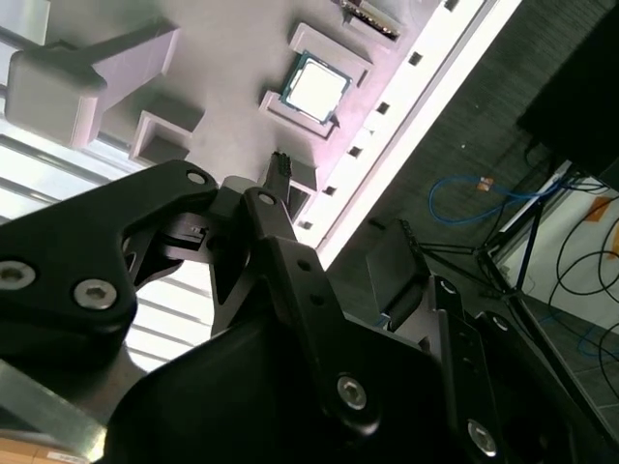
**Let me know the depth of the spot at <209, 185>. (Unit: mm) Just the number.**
109

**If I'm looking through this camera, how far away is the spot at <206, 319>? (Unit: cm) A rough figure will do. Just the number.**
41

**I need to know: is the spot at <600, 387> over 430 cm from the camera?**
nope

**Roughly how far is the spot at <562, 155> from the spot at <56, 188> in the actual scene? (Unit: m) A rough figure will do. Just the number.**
1.13

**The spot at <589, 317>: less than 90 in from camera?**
yep

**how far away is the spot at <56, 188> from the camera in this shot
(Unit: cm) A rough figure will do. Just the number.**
32

